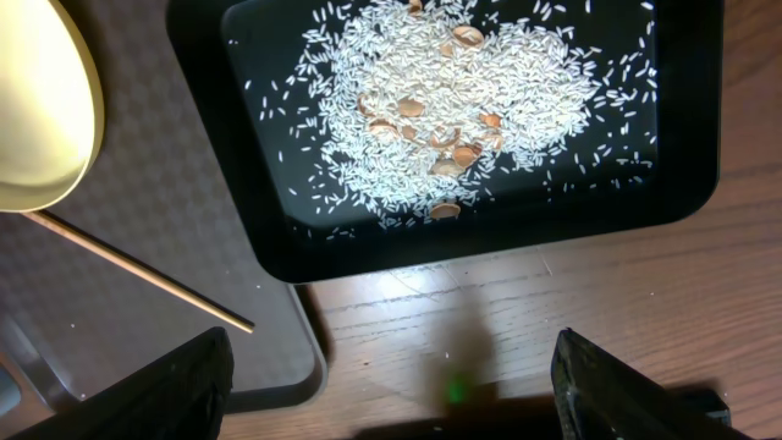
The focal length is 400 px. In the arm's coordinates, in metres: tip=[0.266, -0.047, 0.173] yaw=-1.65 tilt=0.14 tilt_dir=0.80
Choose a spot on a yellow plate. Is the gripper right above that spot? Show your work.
Yellow plate: at (53, 121)
Where the gripper would land: (418, 179)
Offset right in the image: about -0.268 m
Offset up in the image: about 0.036 m
Image right, in the arm's axes = (cos(yaw), sin(yaw)) = (cos(-1.65), sin(-1.65)) = (-0.079, -0.997)
Image up, in the arm's axes = (-sin(yaw), cos(yaw)) = (0.997, -0.079)
Move = offset right * image right + offset up * image up = -0.268 * (-0.079, -0.997) + 0.036 * (0.997, -0.079) = (0.057, 0.264) m
Target = tip + move = (0.266, -0.047) + (0.057, 0.264) = (0.323, 0.217) m
Distance to move = sqrt(0.057^2 + 0.264^2) = 0.270 m
Lined up (within 0.02 m)? 0.270 >= 0.02, so no
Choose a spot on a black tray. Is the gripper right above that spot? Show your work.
Black tray: at (535, 215)
Where the gripper would land: (418, 179)
Offset right in the image: about 0.078 m
Offset up in the image: about -0.021 m
Image right, in the arm's axes = (cos(yaw), sin(yaw)) = (cos(-1.65), sin(-1.65)) = (-0.079, -0.997)
Image up, in the arm's axes = (-sin(yaw), cos(yaw)) = (0.997, -0.079)
Move = offset right * image right + offset up * image up = 0.078 * (-0.079, -0.997) + (-0.021) * (0.997, -0.079) = (-0.027, -0.076) m
Target = tip + move = (0.266, -0.047) + (-0.027, -0.076) = (0.239, -0.123) m
Distance to move = sqrt((-0.027)^2 + (-0.076)^2) = 0.081 m
Lined up (within 0.02 m)? 0.081 >= 0.02, so no
